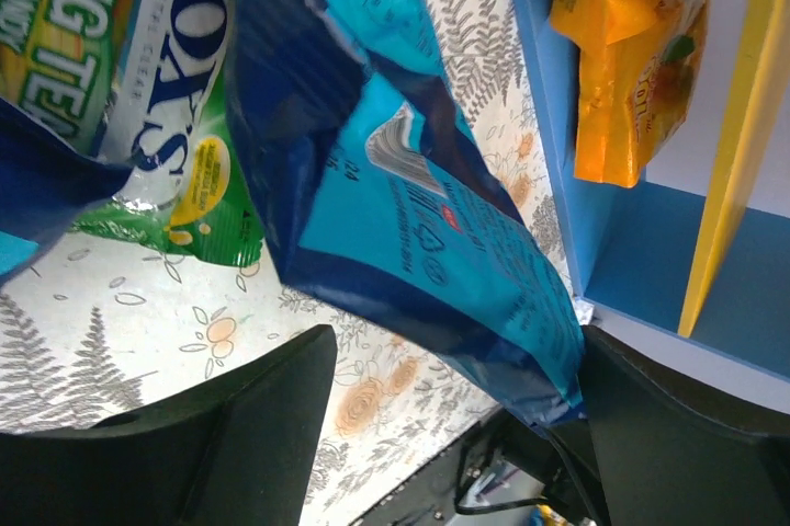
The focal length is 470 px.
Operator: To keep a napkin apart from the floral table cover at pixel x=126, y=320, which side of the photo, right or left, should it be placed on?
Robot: Right
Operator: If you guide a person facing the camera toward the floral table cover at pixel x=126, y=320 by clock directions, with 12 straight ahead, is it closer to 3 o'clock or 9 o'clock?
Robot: 3 o'clock
